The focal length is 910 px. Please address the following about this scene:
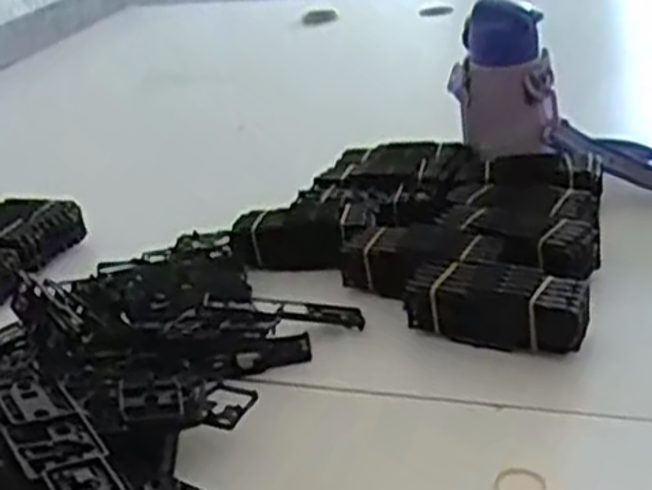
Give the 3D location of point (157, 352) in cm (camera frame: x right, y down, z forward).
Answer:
(-12.1, 7.8, 66.0)

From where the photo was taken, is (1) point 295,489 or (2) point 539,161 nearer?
(1) point 295,489

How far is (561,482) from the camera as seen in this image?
616mm

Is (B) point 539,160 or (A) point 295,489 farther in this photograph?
(B) point 539,160

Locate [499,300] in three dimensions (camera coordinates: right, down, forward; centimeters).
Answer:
(12.2, 3.9, 64.1)

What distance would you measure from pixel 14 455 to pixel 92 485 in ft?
0.150

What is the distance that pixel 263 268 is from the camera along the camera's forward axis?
799 millimetres

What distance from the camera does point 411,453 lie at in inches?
24.69

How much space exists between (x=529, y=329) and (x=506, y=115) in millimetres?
374

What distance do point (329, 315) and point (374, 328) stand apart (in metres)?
0.037

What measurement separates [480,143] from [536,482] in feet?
1.859

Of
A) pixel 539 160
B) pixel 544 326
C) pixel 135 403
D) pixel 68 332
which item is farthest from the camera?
pixel 539 160

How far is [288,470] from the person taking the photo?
2.065ft

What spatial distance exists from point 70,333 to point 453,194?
346mm

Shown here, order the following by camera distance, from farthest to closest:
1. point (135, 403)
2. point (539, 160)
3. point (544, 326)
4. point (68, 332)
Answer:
1. point (539, 160)
2. point (68, 332)
3. point (544, 326)
4. point (135, 403)

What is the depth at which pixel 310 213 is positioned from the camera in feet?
2.572

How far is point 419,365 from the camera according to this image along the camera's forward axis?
654 millimetres

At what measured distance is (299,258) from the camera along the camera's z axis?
78.5cm

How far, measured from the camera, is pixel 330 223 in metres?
0.771

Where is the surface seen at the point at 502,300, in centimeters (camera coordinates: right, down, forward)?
(12.4, 3.9, 63.9)

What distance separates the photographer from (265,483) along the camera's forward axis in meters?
0.629

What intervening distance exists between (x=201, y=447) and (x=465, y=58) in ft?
1.655
